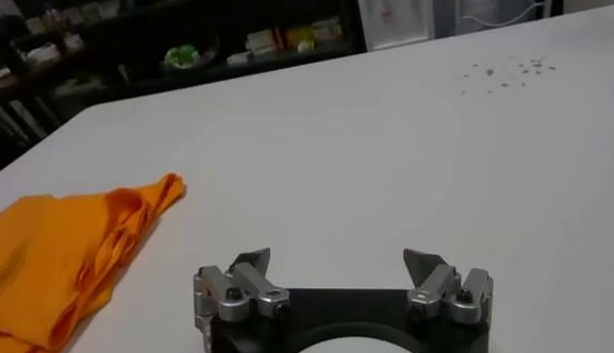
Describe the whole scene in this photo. A robot gripper with metal fingers is held above a white table. A crumpled orange cloth lies on the left, and a cluster of small dark specks is on the table at the upper right. Dark shelves holding assorted items are in the background.
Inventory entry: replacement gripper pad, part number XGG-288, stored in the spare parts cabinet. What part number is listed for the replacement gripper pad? The part number listed is XGG-288.
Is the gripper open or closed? The gripper is open, with its two fingers held apart.
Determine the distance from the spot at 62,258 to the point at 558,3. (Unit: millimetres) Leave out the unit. 1908
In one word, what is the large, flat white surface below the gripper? Table
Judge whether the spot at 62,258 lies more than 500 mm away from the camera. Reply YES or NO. NO
